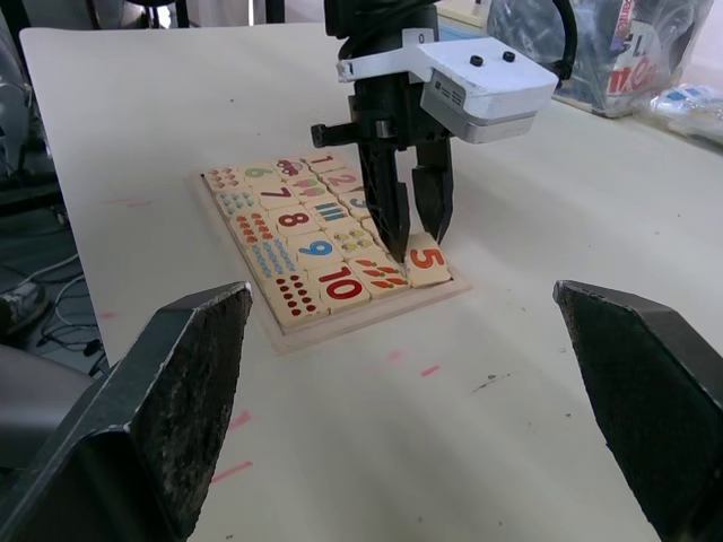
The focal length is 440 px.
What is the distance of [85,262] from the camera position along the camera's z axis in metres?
0.265

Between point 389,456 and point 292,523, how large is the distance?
4.7cm

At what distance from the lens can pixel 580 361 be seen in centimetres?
9.2

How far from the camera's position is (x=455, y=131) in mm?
189

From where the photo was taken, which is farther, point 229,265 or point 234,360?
point 229,265

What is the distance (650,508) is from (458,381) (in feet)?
0.492

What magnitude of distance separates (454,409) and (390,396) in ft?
0.101

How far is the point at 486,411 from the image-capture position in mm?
206

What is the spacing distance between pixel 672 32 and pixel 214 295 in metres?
0.624

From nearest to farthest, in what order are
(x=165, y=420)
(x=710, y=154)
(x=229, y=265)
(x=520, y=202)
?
1. (x=165, y=420)
2. (x=229, y=265)
3. (x=520, y=202)
4. (x=710, y=154)

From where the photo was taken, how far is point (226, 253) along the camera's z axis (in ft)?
0.914

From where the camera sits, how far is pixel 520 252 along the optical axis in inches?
12.02

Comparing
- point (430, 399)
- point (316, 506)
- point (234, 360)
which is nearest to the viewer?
point (234, 360)

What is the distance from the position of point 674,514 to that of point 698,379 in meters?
0.022

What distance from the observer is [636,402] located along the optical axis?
0.240 feet

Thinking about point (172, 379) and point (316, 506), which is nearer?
point (172, 379)

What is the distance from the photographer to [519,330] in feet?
0.815

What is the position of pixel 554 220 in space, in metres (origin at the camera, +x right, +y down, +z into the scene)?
(0.151, -0.037, 0.342)

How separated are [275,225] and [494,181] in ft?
0.657

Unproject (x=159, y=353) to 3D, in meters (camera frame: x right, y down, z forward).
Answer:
(-0.030, 0.013, 0.065)

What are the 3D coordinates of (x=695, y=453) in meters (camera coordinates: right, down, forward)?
(0.047, 0.026, 0.061)

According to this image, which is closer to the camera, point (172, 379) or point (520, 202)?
point (172, 379)

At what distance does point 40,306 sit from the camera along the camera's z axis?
3.923ft
